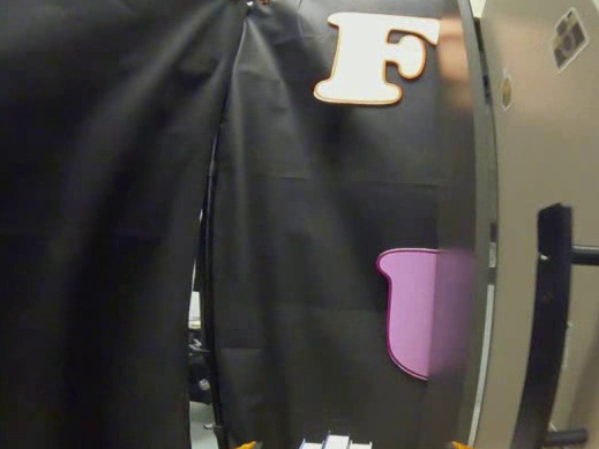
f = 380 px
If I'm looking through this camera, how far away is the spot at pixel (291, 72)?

0.759 metres.

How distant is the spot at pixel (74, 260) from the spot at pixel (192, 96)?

0.381 metres.

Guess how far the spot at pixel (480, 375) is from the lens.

0.299 metres.

